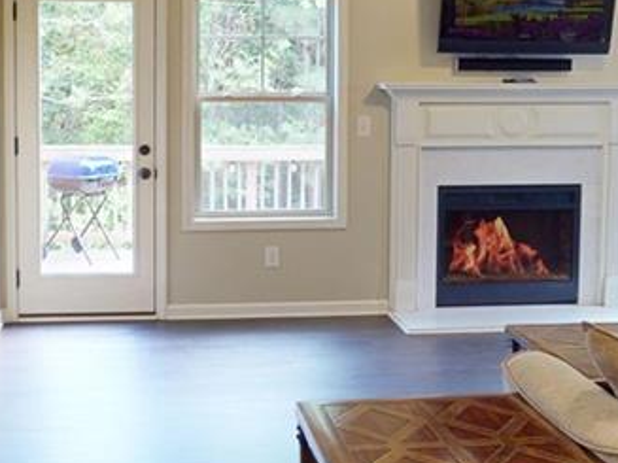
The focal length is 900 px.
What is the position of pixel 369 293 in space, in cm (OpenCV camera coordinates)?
(34, 35, 539)

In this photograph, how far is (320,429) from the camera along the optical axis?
187 centimetres

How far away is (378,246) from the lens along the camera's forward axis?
5350 mm

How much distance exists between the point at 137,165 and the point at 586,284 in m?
2.77

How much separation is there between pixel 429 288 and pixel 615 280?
1141mm

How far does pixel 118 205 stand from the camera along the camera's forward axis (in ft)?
16.8

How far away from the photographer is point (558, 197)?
17.9ft

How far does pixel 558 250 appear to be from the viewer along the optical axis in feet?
18.3

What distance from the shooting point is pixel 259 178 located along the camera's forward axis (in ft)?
17.2

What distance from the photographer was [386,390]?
4073 millimetres

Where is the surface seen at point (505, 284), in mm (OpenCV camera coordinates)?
(1156, 298, 5499)

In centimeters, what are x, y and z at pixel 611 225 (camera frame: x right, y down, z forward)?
(179, -5, 552)

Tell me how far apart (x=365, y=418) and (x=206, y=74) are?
3481mm

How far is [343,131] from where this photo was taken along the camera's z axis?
5185 millimetres

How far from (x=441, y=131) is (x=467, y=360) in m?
1.38

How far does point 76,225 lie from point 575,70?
10.1 feet

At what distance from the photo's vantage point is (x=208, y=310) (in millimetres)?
5234

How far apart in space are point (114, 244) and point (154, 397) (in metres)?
1.49
